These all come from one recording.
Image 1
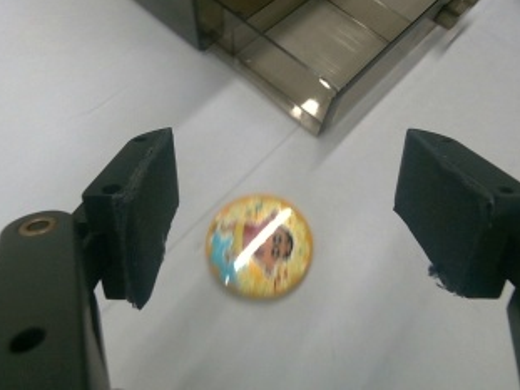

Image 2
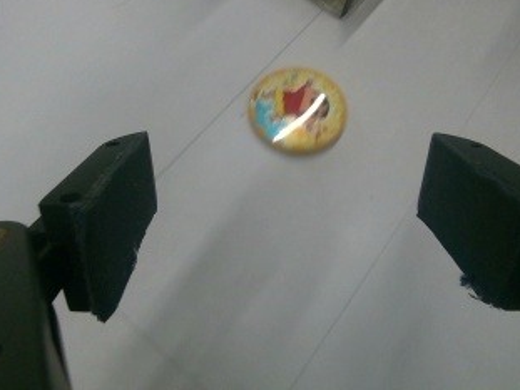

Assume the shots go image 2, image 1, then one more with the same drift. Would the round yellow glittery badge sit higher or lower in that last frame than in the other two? lower
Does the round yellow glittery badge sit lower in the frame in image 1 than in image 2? yes
